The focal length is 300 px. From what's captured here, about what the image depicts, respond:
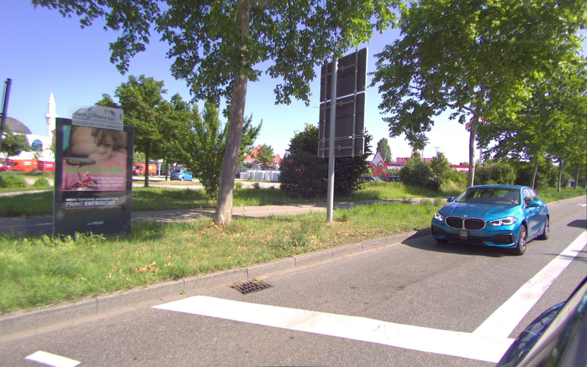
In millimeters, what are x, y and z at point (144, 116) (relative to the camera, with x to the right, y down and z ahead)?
(-9095, -3841, 19023)

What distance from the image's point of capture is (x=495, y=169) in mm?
43994

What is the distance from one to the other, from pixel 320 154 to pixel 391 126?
8.51 m

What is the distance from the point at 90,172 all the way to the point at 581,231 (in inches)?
527

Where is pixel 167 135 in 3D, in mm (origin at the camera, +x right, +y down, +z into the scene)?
(-8210, -2911, 20466)

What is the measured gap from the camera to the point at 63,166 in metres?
6.03

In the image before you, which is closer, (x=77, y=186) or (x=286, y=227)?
(x=77, y=186)

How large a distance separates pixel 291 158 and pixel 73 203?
1335cm

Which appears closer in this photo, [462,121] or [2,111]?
[2,111]

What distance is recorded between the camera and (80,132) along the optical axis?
6224mm

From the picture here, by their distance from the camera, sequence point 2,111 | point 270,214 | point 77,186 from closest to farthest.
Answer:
point 2,111
point 77,186
point 270,214

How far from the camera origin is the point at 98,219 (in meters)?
6.46

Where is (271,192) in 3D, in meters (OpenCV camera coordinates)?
(-1.24, 0.79, 20.51)

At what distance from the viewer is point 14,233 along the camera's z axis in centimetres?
656

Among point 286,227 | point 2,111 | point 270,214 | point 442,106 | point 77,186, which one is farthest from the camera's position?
point 442,106

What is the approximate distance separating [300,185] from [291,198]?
929 mm

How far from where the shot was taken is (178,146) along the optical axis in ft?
48.4

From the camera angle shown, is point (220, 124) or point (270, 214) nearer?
point (270, 214)

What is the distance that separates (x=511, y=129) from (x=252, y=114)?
899 inches

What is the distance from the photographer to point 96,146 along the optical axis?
253 inches

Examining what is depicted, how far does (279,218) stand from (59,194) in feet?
17.9

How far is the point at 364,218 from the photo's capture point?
10252mm

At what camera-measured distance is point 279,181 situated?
19.6 meters
